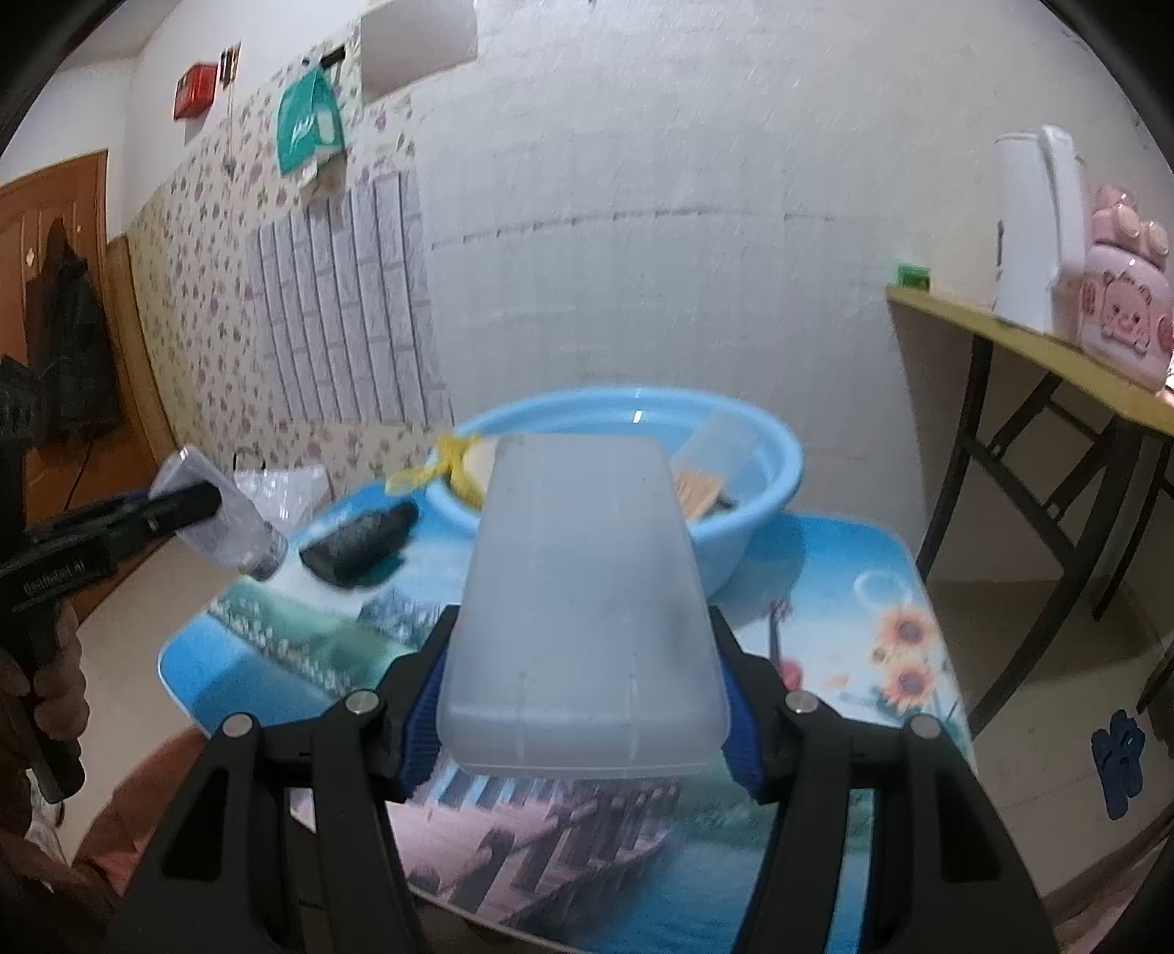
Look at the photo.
<question>which one is more distant the frosted translucent plastic box located at column 580, row 610 or the blue basin located at column 764, row 470</question>
<answer>The blue basin.</answer>
<question>How wide does the hand have to open to take the frosted translucent plastic box located at column 580, row 610? Answer in mm.</question>
<answer>Approximately 57 mm.</answer>
<question>How much distance lies between the frosted translucent plastic box located at column 580, row 610 and the black flat bottle located at column 360, row 544, point to point? Answer in mm.</question>
<answer>Approximately 300 mm.</answer>
